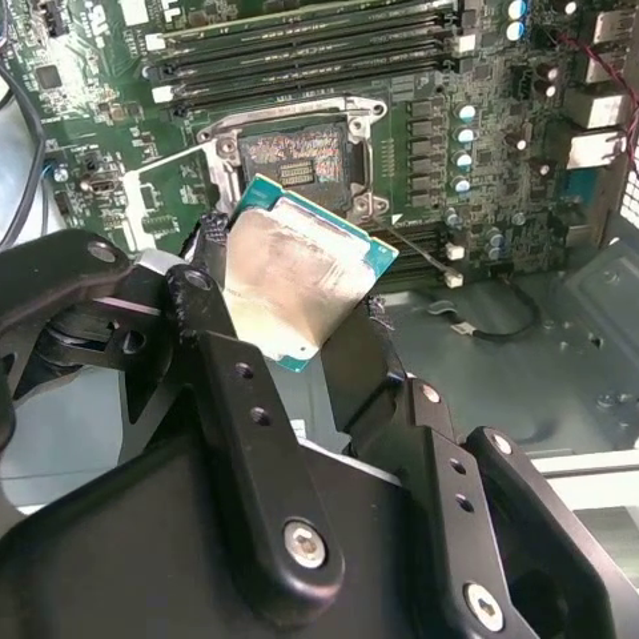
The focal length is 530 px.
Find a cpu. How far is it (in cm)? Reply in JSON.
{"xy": [297, 278], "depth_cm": 14.5}
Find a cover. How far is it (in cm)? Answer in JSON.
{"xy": [160, 179], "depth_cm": 30.5}
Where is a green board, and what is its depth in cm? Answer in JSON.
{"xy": [467, 79], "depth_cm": 27.0}
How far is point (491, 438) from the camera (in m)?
0.11
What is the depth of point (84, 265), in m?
0.10
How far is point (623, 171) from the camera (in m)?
0.26
